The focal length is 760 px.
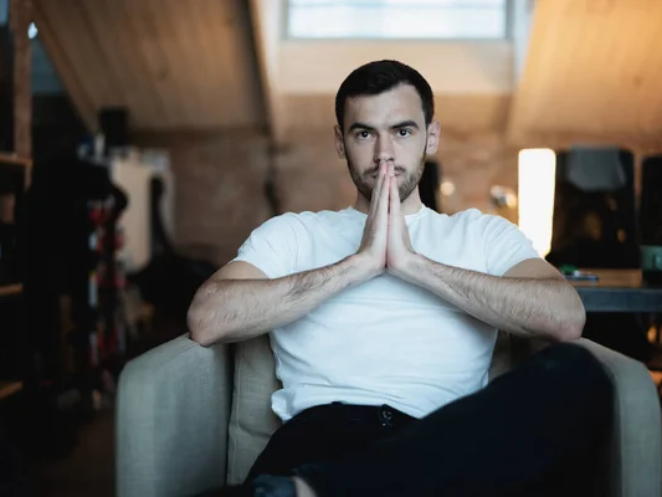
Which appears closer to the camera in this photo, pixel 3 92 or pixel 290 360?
pixel 290 360

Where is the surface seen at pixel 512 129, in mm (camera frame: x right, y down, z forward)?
(1745, -1141, 7319)

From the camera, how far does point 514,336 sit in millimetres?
1651

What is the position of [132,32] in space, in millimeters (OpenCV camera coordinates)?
(-1733, -1879, 6674)

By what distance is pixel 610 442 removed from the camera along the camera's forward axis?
121 cm

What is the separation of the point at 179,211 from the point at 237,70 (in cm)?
164

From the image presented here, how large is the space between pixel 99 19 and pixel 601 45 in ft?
14.0

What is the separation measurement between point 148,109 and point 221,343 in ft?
21.2

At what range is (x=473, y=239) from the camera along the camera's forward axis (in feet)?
5.41

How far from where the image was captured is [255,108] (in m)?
7.51

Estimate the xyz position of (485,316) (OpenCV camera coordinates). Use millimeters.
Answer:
(299, 131, 1478)

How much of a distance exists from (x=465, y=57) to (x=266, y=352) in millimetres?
5843

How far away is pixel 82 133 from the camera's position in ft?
24.4

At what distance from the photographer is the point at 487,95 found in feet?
23.1

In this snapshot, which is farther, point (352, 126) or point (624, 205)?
point (624, 205)

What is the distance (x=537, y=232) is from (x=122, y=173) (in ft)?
12.3

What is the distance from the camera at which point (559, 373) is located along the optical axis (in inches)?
46.1

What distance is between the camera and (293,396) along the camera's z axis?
151 centimetres

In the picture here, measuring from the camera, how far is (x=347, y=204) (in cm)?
756

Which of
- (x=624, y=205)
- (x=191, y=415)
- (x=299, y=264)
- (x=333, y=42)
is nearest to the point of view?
(x=191, y=415)

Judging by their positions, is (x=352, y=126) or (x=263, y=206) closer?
(x=352, y=126)

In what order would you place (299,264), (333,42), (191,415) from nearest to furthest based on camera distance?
1. (191,415)
2. (299,264)
3. (333,42)

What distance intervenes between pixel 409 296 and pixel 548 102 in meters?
5.96
